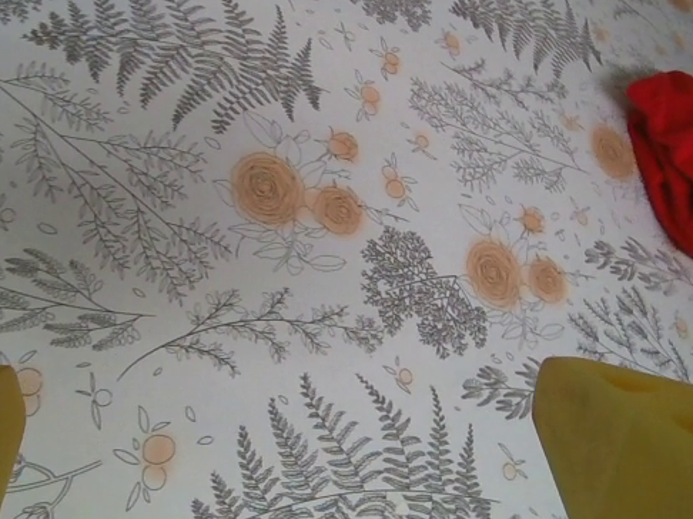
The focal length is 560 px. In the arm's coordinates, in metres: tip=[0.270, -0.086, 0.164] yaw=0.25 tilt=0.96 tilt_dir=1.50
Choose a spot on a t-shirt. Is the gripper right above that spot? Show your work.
T-shirt: at (679, 161)
Where the gripper would land: (120, 421)
Error right in the picture ≈ 0.375 m
Error up in the picture ≈ 0.174 m
Picture right, in the arm's axes = (cos(yaw), sin(yaw)) = (cos(0.25), sin(0.25)) = (0.969, 0.247)
Picture up, in the arm's axes = (-sin(yaw), cos(yaw)) = (-0.247, 0.969)
Move = error right * picture right + error up * picture up = 0.375 * (0.969, 0.247) + 0.174 * (-0.247, 0.969) = (0.320, 0.261) m
New position = tip + move = (0.270, -0.086) + (0.320, 0.261) = (0.590, 0.175) m
Distance to move = sqrt(0.320^2 + 0.261^2) = 0.413 m
Lined up (within 0.02 m)? 0.413 >= 0.02, so no
